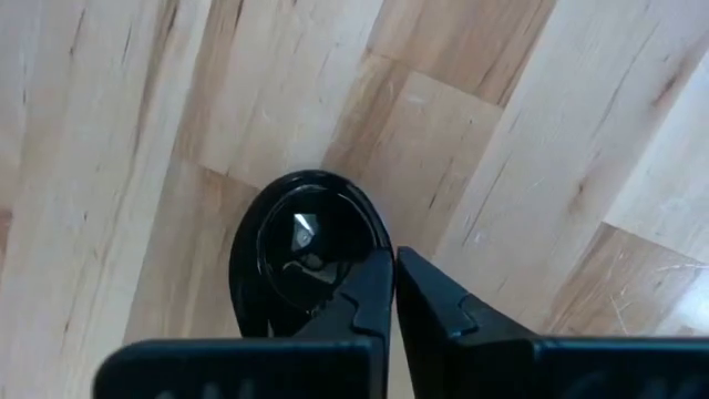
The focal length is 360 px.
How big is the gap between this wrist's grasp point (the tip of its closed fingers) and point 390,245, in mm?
7

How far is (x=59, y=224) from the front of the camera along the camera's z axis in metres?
0.12

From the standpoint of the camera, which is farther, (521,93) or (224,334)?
(224,334)

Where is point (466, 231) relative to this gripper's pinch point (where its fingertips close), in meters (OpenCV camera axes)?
(0.023, -0.009, 0.006)

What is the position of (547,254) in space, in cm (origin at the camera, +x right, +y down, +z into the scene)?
(6.1, 1.8, 11.7)

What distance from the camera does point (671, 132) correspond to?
0.347 feet

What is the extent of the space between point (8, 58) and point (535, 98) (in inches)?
6.09

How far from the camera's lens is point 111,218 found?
116 millimetres

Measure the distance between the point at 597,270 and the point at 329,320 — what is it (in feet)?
0.33

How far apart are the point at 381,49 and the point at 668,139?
9.0 cm

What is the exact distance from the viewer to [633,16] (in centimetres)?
9.8

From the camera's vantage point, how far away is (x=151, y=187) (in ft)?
0.37

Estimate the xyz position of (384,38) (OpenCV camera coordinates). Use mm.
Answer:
(7, -46, 101)

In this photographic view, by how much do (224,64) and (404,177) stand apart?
2.47 inches

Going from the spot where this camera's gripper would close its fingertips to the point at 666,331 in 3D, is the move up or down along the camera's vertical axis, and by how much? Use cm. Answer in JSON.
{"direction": "down", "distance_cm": 2.7}

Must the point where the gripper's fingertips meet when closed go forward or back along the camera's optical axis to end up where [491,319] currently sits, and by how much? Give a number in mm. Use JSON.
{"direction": "back", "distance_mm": 46}

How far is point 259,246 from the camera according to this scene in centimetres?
11.4

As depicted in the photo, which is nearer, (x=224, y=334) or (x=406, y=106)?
(x=406, y=106)

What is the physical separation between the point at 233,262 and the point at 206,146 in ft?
0.12

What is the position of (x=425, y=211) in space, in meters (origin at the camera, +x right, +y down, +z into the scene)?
(0.021, 0.003, 0.114)

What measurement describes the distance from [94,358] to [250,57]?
123 millimetres

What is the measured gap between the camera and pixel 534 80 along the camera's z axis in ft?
0.34

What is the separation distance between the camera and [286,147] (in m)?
0.11

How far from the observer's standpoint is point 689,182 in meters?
0.11
